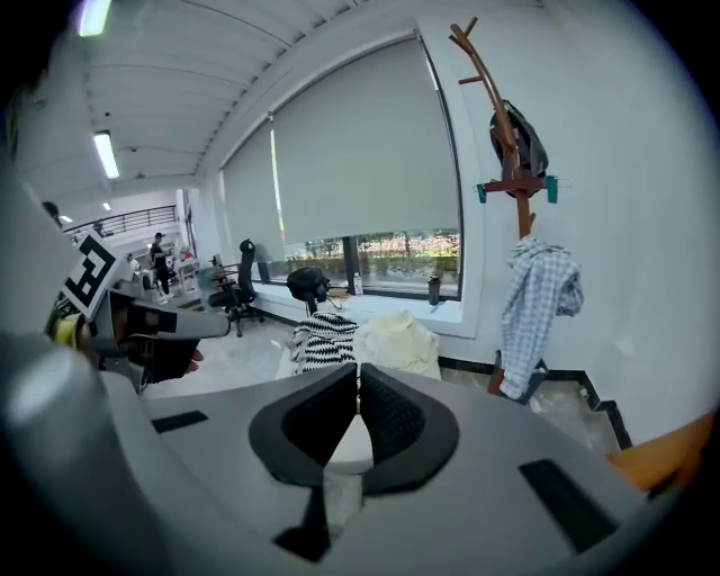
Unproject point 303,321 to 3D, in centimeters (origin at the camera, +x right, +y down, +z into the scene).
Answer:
(-35.2, 24.6, 102.0)

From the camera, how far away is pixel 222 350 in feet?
4.69

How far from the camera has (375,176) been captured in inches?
43.98

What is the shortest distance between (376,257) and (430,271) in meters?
0.48

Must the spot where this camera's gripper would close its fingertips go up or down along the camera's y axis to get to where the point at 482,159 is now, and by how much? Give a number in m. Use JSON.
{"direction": "up", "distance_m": 0.661}

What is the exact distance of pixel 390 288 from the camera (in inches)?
57.93

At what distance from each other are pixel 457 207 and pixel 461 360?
3.244ft

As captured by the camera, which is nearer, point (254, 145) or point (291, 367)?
point (291, 367)

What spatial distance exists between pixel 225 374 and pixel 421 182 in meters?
2.09

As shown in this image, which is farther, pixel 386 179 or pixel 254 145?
pixel 254 145

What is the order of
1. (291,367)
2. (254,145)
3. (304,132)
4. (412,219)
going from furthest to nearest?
(254,145) > (304,132) > (412,219) > (291,367)

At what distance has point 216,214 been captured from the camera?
2.38 m

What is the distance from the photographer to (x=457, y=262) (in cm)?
114.0

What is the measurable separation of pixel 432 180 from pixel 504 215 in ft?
1.63

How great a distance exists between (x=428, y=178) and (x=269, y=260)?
2.01m

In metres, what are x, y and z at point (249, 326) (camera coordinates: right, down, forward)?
(-1.418, 0.579, 1.931)

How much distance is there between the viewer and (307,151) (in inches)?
52.23

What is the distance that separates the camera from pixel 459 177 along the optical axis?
86.8cm

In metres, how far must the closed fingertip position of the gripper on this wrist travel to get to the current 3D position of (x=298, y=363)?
0.88

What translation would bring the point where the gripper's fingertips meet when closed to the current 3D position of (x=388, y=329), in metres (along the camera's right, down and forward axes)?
(0.153, 0.183, 0.721)

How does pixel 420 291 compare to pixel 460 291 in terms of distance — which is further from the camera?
pixel 420 291

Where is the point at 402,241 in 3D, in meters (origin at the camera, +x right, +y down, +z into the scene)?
(0.341, -0.325, 1.319)

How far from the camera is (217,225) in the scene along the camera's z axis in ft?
7.97

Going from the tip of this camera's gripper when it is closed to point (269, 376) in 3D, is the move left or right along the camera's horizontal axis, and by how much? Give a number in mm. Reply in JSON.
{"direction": "left", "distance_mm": 685}

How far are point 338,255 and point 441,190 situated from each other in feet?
3.65

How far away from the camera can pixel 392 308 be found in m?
1.23

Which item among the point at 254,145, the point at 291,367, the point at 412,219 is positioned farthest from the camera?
the point at 254,145
